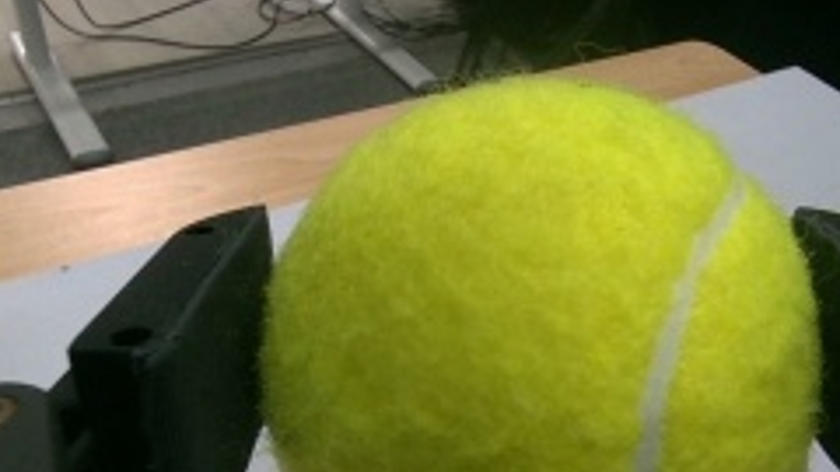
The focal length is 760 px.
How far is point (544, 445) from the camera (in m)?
0.076
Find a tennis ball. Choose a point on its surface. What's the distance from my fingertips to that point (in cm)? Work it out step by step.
Where the fingertips would meet: at (512, 292), depth ≈ 10.8 cm
Tennis ball: at (544, 333), depth ≈ 7.5 cm
Ahead = object depth − fingertip depth = 7.5 − 10.8 = -3.3 cm
Right of the fingertips ≈ 0.2 cm
Down from the fingertips ≈ 0.5 cm
Straight-line distance = √(ahead² + right² + down²) = √((-3.3)² + 0.2² + 0.5²) = 3.3 cm
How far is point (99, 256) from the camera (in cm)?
36.7
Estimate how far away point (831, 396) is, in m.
0.101
